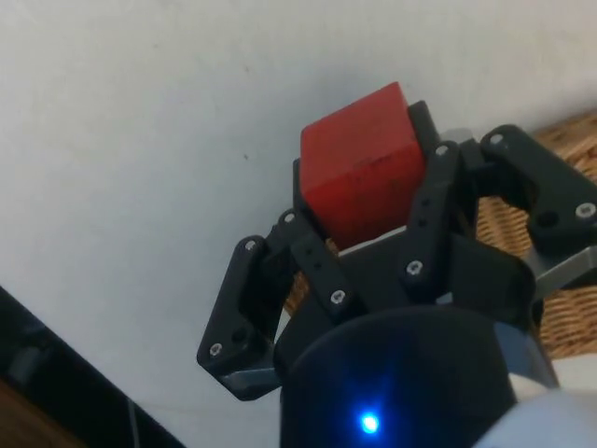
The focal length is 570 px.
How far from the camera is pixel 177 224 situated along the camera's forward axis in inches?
18.21

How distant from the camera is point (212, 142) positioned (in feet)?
1.33

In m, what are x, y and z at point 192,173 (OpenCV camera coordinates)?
(-0.081, -0.046, 0.426)

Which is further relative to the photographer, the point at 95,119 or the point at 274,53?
the point at 95,119

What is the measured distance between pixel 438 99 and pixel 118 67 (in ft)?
0.69

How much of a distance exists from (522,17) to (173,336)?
41.4 centimetres

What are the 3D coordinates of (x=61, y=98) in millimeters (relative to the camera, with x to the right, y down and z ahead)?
(-166, -94, 396)

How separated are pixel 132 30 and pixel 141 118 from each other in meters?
0.06

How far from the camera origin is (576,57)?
338mm

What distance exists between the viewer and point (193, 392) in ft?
2.06

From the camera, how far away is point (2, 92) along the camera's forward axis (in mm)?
399

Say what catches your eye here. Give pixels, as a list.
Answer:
- cube (363, 168)

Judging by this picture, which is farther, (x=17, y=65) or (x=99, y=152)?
(x=99, y=152)

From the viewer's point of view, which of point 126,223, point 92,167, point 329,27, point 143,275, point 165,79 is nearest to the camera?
point 329,27

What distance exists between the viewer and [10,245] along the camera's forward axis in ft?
1.65

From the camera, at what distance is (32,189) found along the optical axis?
17.92 inches

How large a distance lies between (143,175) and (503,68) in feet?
0.86

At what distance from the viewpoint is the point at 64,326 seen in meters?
0.57
